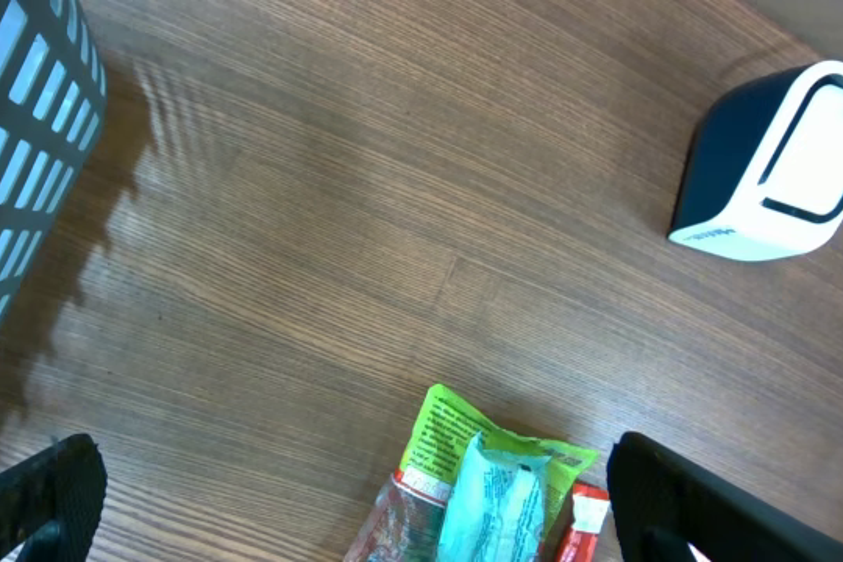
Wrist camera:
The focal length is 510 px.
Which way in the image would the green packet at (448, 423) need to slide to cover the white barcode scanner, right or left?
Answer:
Right
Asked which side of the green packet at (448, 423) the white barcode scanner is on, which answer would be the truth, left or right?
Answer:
Right
